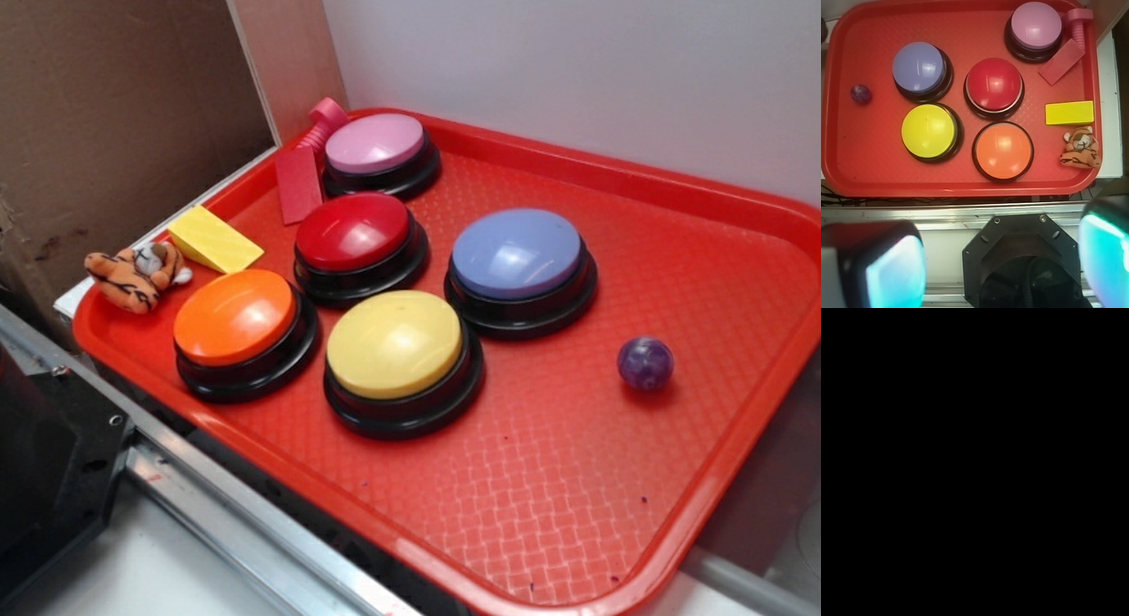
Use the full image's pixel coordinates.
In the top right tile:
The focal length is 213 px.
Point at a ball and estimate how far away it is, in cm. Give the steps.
Position in the image: (861, 93)
Endpoints: (851, 89), (870, 98)
Span in pixels = sqrt((870 - 851)^2 + (98 - 89)^2) = 21 px
Actual span ≈ 2.9 cm
Distance from the camera = focal length * actual span / span in pixels = 213 * 2.9 / 21 = 29.4 cm
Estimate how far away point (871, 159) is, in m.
0.301
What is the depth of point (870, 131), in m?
0.303
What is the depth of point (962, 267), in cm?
27.6
